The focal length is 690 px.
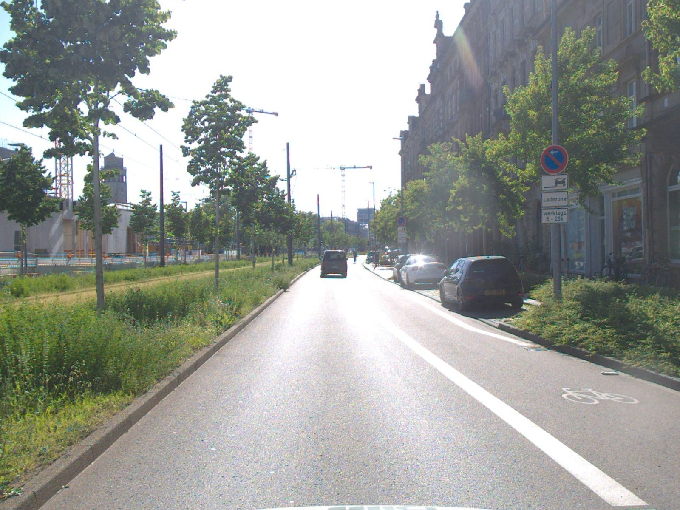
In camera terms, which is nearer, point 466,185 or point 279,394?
point 279,394

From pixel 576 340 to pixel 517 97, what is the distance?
422 inches

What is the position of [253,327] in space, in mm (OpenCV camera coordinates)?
(-1788, 1433, 14157)

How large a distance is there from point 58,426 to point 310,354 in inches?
205

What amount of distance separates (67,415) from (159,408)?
2.97 ft

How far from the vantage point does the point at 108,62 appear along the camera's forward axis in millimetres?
8631

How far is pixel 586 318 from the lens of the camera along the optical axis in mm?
11844

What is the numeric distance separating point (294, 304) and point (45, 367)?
1331cm

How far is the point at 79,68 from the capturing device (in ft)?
28.4

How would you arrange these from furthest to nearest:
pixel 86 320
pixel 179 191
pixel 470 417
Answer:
pixel 179 191, pixel 86 320, pixel 470 417

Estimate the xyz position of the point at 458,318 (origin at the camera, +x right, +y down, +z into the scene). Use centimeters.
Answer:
(293, 148, 1691)

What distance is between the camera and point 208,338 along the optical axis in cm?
1111

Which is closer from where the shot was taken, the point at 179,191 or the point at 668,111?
the point at 668,111

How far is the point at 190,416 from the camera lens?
653 cm

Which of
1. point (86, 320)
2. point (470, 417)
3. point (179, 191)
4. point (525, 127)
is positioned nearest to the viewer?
point (470, 417)

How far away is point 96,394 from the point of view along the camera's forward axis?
262 inches

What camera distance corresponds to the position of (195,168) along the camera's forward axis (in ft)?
63.1

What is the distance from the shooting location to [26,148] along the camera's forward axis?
1163 inches

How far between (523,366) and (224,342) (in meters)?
4.78

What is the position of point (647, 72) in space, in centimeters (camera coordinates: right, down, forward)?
(496, -281, 1102)

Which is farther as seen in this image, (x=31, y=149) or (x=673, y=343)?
(x=31, y=149)

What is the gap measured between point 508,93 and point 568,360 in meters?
11.9

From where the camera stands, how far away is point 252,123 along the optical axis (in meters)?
19.2
